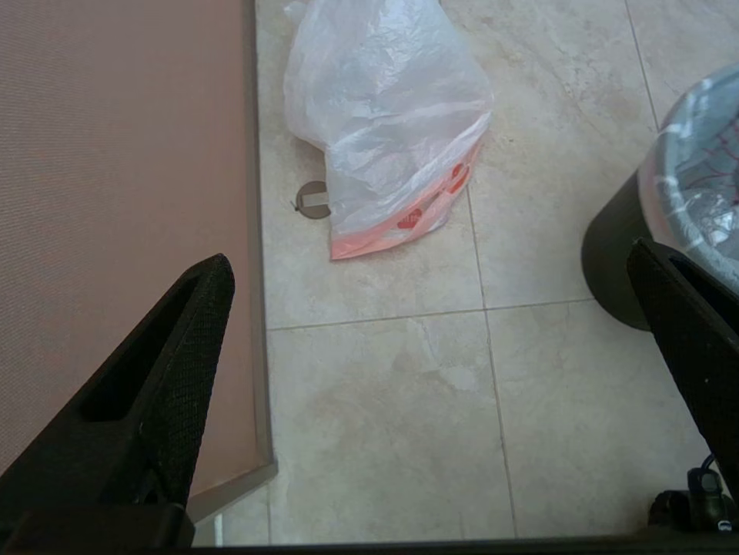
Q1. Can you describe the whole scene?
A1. The camera looks down at a pale tiled floor between two dark gripper fingers. A whitish plastic bag with a reddish edge sits near the top, and a dark, lined bin stands on the right. A large brownish-pink panel with a border fills the left side.

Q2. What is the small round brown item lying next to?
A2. It is lying on the floor next to the plastic bag.

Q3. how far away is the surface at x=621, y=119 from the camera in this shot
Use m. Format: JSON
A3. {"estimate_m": 0.763}

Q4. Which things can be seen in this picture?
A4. There is a plastic bag, a lined bin, a small flat round brown object, a large brownish-pink panel, a tiled floor and black gripper fingers.

